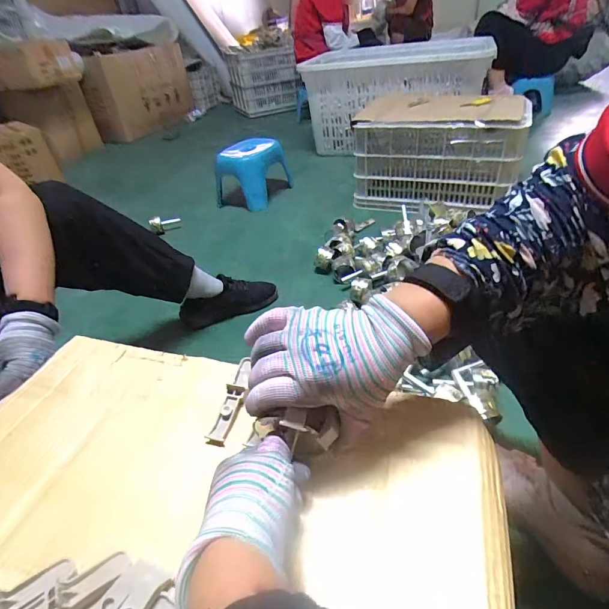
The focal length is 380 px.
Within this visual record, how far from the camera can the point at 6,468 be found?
1.187 ft

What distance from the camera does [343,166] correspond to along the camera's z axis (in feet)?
5.751

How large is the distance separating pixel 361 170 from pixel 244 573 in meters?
1.277

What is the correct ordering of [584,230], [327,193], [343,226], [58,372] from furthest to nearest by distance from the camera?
[327,193], [343,226], [58,372], [584,230]

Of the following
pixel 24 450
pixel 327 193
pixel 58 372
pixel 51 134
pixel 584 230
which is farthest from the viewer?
pixel 51 134

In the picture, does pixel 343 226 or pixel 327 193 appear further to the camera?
pixel 327 193

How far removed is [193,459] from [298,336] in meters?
0.165

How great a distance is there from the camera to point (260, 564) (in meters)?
0.184

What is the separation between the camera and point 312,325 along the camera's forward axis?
29.1 cm

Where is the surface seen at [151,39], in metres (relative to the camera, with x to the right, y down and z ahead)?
(-0.896, -1.545, 2.204)

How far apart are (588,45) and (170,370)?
9.220ft

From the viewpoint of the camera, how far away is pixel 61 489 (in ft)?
1.106

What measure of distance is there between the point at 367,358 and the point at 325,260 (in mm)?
774

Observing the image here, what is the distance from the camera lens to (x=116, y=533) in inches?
11.83

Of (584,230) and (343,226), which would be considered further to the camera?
(343,226)

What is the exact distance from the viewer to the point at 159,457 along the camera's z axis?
353 millimetres

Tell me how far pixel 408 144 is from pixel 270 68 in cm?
172.2

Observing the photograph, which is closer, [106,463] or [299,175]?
[106,463]

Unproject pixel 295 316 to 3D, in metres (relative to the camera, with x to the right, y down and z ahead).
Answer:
(-0.007, 0.009, 0.304)

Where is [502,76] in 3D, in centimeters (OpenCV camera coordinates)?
(101.7, -116.8, 193.4)

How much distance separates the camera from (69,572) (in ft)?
0.908

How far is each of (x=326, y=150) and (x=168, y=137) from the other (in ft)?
4.262

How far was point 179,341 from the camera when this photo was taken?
3.017ft
